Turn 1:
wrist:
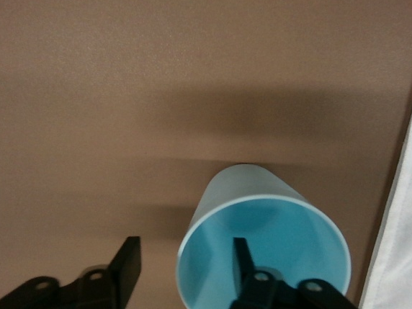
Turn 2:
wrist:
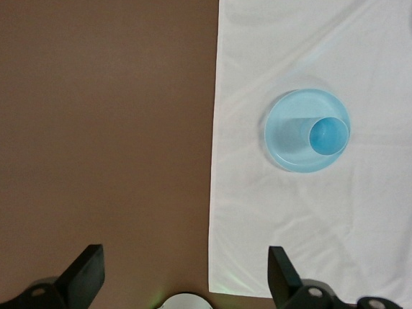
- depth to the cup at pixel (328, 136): 22 inches
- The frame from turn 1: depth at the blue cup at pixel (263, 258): 7 inches
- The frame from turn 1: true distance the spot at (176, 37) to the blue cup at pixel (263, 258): 6 inches
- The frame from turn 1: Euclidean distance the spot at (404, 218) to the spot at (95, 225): 9 inches
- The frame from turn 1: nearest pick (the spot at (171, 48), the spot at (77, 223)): The spot at (171, 48)
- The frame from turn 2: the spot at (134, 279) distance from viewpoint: 28 inches
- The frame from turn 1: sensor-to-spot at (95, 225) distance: 8 inches
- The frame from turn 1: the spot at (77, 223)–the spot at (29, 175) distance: 2 inches
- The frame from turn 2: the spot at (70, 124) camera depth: 25 inches
